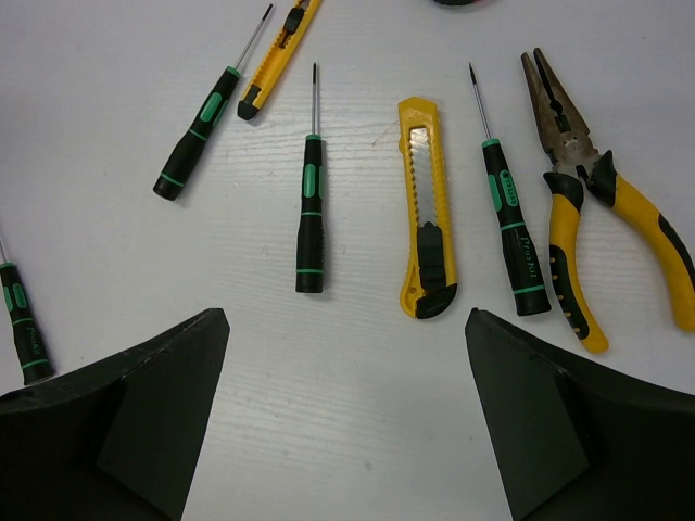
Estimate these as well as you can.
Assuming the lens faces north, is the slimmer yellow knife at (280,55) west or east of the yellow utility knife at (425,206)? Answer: west
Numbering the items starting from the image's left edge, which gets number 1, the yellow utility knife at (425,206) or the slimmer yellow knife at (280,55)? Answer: the slimmer yellow knife
